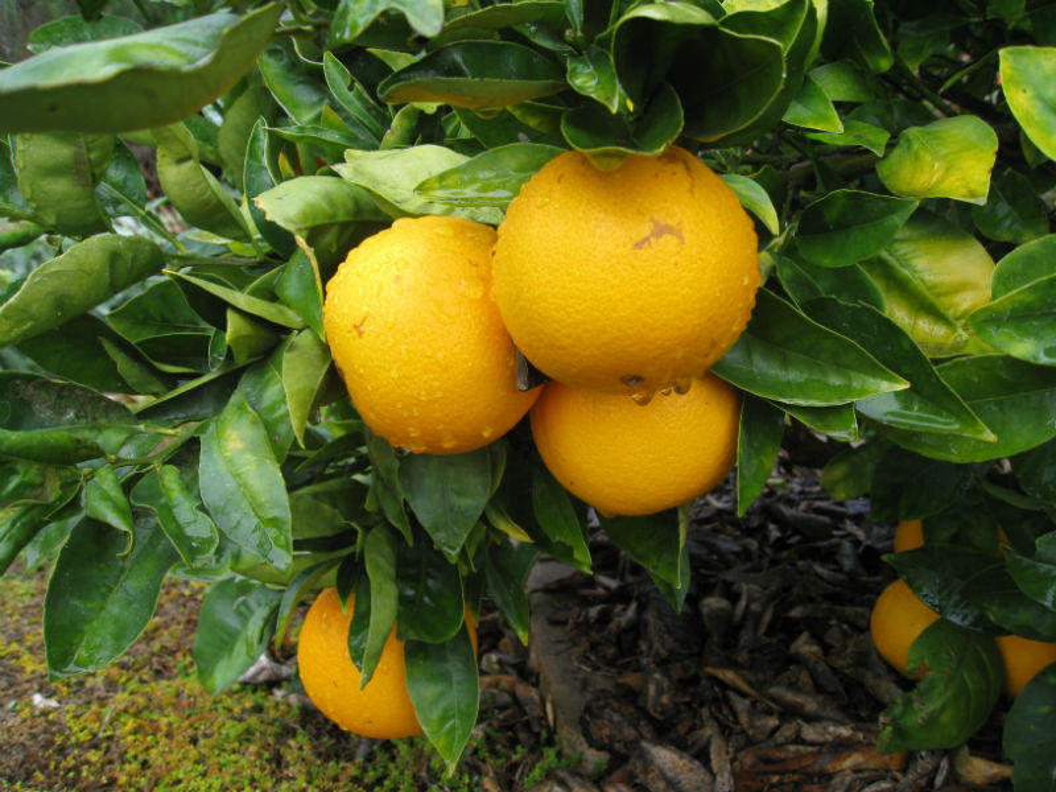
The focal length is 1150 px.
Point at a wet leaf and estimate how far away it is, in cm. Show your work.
Position in the image: (102, 594)
Edge pixels: (53, 675), (147, 520)
Apparent size = √((147 − 53)² + (675 − 520)²) = 181 px
Actual size ≈ 6.5 cm
Depth = focal length × actual size ÷ apparent size = 1150 × 6.5 ÷ 181 = 41.3 cm
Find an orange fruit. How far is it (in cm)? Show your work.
Position in the image: (626, 271)
Edge pixels: (496, 281), (755, 260)
Apparent size = √((755 − 496)² + (281 − 260)²) = 260 px
Actual size ≈ 8.0 cm
Depth = focal length × actual size ÷ apparent size = 1150 × 8.0 ÷ 260 = 35.4 cm
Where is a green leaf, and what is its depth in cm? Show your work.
Position in the image: (801, 359)
Edge pixels: (737, 342), (906, 387)
Apparent size = √((906 − 737)² + (387 − 342)²) = 175 px
Actual size ≈ 6.1 cm
Depth = focal length × actual size ÷ apparent size = 1150 × 6.1 ÷ 175 = 40.1 cm
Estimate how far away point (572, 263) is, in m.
0.350
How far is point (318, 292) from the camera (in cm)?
40.5
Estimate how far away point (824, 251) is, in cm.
41.8
